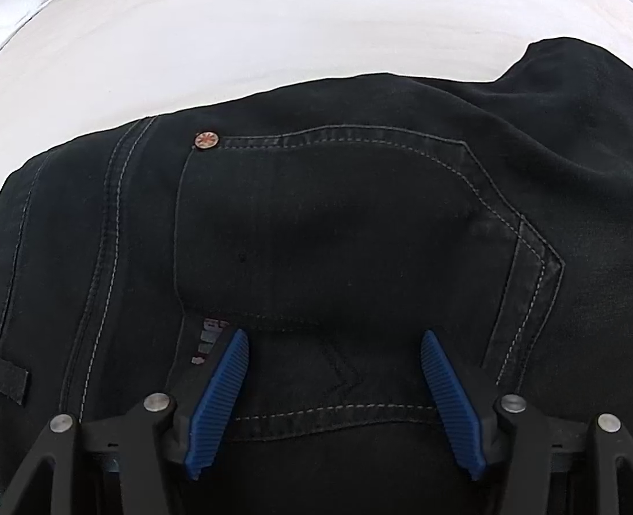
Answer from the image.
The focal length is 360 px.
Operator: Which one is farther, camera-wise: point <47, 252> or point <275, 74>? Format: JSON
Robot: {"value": "point <275, 74>"}
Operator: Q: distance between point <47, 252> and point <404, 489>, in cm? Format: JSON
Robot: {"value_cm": 16.7}
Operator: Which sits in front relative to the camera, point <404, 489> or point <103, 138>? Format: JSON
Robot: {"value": "point <404, 489>"}
